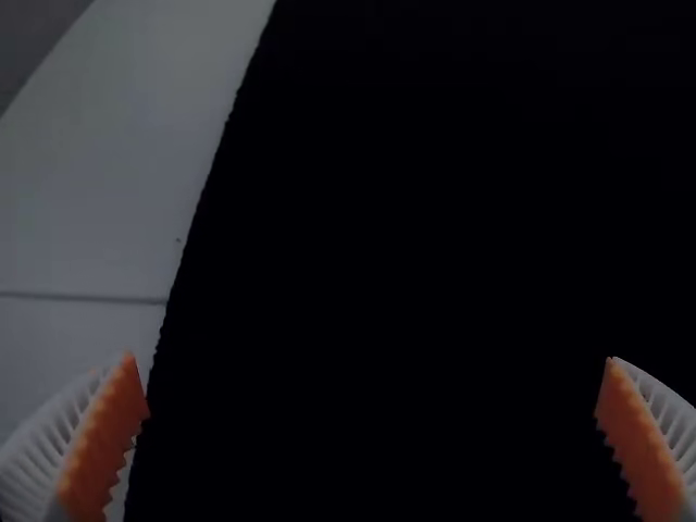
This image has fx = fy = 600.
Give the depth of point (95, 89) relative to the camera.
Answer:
That's 444 millimetres.
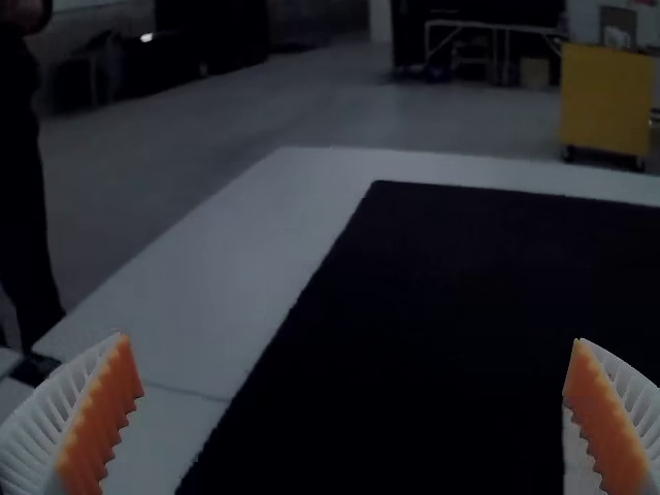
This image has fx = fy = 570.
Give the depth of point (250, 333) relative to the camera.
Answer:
That's 545 millimetres.
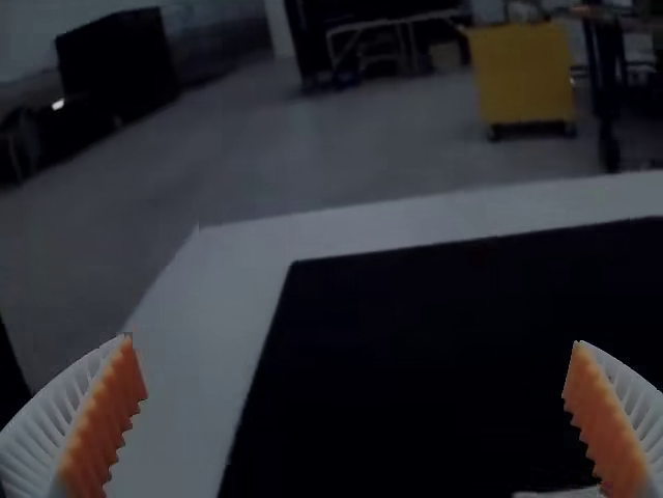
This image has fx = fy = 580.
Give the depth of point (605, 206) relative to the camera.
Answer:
That's 915 millimetres.
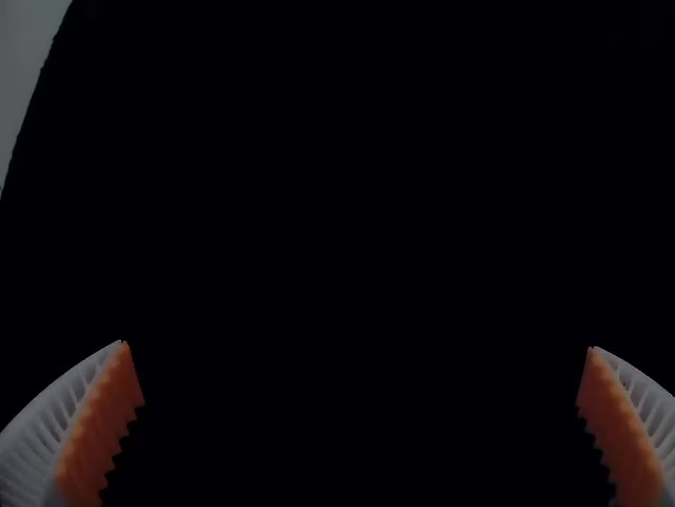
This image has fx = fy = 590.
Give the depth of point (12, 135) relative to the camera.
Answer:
That's 298 millimetres.
